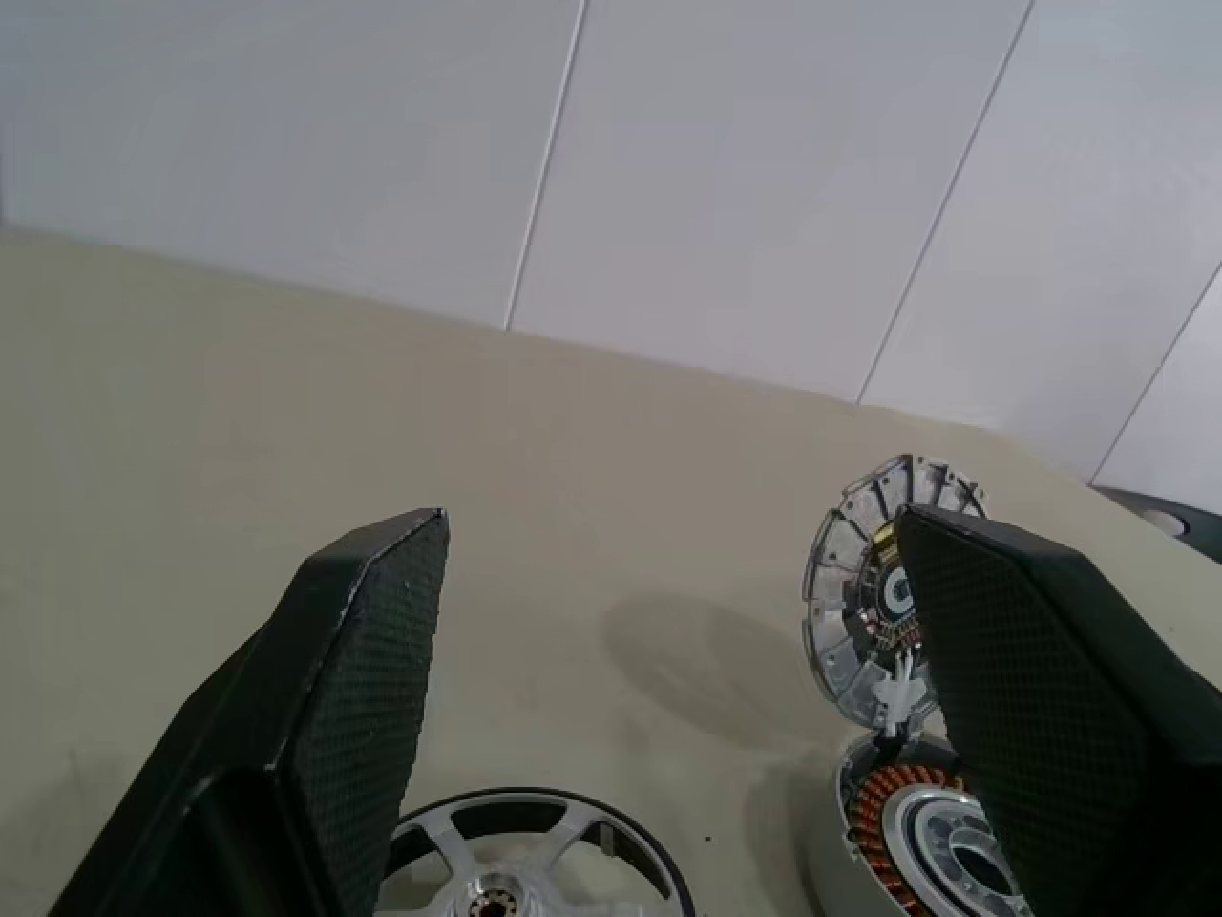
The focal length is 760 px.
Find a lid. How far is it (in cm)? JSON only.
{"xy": [860, 629], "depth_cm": 23.8}
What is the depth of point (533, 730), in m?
0.24
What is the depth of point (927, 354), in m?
0.81
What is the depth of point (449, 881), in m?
0.16
